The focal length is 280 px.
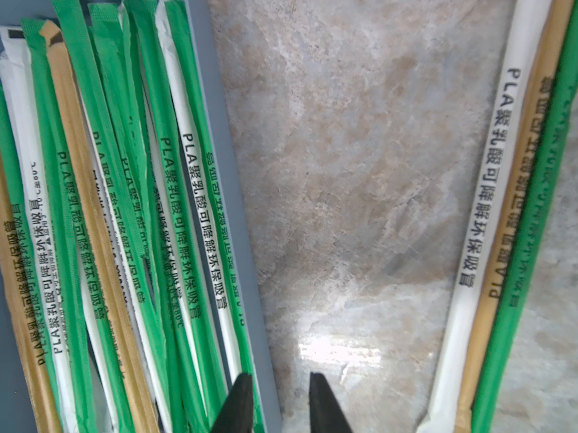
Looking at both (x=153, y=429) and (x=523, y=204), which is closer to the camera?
(x=523, y=204)

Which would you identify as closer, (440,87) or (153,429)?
(440,87)

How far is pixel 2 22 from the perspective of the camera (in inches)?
6.50

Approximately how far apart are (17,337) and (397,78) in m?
0.266

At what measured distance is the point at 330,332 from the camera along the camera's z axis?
0.499ft

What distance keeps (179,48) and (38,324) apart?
18.0cm

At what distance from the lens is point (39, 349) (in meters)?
0.180

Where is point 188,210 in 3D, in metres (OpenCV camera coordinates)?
(-0.055, -0.003, 0.156)

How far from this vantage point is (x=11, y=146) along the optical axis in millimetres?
172

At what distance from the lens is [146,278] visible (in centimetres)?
15.8

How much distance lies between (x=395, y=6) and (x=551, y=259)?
13.0cm

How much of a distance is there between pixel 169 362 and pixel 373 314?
0.116 meters

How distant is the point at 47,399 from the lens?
180 mm

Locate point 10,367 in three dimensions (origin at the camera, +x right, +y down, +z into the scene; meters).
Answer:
(-0.177, 0.090, 0.178)

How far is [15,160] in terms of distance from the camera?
0.173 m

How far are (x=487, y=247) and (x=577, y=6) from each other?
96mm

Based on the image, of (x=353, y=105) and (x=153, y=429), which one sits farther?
(x=153, y=429)

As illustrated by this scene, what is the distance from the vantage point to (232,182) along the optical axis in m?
0.142

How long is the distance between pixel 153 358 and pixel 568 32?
0.247m

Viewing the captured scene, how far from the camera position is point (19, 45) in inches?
6.41

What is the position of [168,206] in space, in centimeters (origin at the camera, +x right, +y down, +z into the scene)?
(-6.6, -0.5, 15.5)
